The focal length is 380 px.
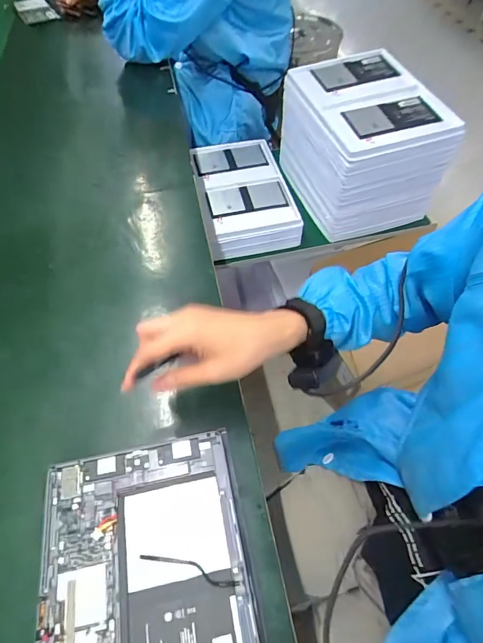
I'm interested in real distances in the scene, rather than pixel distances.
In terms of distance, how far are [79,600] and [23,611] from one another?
6.7 cm

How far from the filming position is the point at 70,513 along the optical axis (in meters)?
0.341

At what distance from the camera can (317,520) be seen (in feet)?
1.711

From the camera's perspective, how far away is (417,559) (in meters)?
0.435

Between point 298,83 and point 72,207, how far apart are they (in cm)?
56.1

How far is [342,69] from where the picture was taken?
844 mm

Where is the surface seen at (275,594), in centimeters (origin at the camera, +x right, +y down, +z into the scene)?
(3.0, 24.0, 33.5)

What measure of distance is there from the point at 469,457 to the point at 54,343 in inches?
17.93

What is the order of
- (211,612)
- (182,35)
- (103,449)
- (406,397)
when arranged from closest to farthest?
(211,612) < (103,449) < (406,397) < (182,35)

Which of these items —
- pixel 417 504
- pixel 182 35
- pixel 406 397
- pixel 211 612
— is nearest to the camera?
pixel 211 612

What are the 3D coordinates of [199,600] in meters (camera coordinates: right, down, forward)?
(-0.034, 0.225, 0.307)

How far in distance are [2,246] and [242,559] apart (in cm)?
52.8

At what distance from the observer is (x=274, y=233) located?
82.0 centimetres

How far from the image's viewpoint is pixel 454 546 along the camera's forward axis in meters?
0.345

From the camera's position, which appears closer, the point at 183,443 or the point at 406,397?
the point at 183,443

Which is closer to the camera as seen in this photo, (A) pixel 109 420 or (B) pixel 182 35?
(A) pixel 109 420

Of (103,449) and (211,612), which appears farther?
(103,449)

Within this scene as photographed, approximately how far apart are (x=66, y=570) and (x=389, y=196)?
2.705 feet

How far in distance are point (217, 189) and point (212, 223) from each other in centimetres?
11.0

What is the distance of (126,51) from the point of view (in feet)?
2.886

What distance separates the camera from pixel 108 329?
0.494m

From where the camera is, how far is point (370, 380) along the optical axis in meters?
0.924

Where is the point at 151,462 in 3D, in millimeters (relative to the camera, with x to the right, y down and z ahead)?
(-87, 136, 366)
